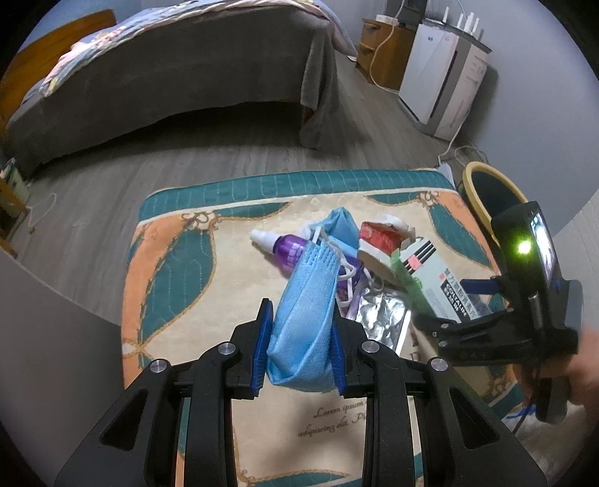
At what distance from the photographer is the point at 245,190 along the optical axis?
0.951ft

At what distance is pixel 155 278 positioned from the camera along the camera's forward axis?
22.4 cm

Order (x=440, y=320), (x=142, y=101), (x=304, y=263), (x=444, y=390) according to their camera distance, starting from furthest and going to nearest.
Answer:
(x=142, y=101) → (x=440, y=320) → (x=304, y=263) → (x=444, y=390)

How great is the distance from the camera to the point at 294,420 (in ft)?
0.56

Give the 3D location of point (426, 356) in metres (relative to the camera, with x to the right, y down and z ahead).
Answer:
(0.139, 0.119, 0.205)

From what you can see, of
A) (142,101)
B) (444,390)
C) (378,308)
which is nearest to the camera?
(444,390)

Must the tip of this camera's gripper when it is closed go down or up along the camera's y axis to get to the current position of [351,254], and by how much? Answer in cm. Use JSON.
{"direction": "up", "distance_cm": 2.7}

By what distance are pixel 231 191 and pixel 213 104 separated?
563 mm

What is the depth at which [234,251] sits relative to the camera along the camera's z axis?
0.25m

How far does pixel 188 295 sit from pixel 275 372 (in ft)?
0.58

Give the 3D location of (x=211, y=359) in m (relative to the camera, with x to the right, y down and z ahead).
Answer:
(-0.030, 0.038, 0.068)

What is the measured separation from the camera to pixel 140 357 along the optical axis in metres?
0.18

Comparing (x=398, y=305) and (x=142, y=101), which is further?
(x=142, y=101)

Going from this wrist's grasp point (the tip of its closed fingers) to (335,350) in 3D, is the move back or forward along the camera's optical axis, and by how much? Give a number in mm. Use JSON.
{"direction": "back", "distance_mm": 49}

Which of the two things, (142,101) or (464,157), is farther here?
(464,157)

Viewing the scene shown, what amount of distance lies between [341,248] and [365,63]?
1.72 m

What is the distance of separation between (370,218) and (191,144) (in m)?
0.73

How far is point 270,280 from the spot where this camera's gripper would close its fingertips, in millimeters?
116

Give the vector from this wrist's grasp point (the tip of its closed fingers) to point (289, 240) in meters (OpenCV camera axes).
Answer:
(-0.010, -0.042, 0.101)

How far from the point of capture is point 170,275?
22.9 centimetres

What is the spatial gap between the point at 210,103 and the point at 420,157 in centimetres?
82.1

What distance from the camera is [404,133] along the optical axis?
0.89 meters

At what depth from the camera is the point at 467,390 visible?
1.89 inches

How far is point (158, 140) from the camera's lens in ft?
2.40

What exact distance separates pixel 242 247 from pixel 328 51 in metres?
0.64

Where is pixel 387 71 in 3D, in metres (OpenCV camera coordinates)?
(0.592, -1.190, 1.140)

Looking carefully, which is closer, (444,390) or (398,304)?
(444,390)
